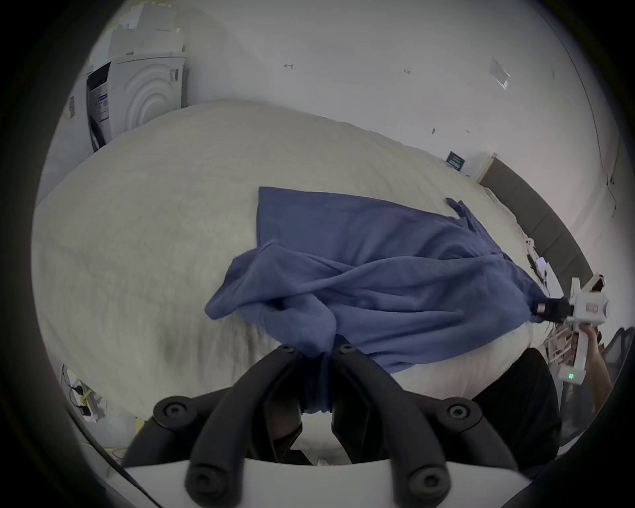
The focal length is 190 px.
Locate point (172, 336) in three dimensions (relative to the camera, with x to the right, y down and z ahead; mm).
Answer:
(-112, 63, 107)

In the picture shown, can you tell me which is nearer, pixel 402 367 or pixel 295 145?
pixel 402 367

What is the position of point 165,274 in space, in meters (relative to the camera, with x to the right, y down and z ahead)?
(-0.137, 0.018, 0.132)

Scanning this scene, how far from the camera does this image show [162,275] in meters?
0.13

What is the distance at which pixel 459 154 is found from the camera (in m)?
1.02

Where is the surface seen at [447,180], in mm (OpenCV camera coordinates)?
(552, -316, 636)

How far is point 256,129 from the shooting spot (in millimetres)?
397

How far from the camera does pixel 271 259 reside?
0.15 meters

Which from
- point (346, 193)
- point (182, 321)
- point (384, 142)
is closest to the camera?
point (182, 321)

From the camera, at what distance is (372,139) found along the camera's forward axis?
685 millimetres

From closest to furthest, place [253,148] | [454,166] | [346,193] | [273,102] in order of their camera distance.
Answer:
[346,193], [253,148], [273,102], [454,166]

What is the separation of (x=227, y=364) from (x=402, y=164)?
0.65 meters

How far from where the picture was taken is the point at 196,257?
15.2cm

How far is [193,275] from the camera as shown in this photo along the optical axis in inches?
5.54

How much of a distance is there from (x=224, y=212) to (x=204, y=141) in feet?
0.85

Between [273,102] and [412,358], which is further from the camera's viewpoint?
[273,102]

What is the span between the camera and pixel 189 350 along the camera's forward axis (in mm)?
107

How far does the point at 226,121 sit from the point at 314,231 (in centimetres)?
50.7

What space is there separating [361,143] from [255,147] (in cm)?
38.6

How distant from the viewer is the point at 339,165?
0.36 m

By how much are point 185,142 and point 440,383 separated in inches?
23.26

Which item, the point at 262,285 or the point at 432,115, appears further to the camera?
the point at 432,115

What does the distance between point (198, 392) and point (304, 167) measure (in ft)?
1.11
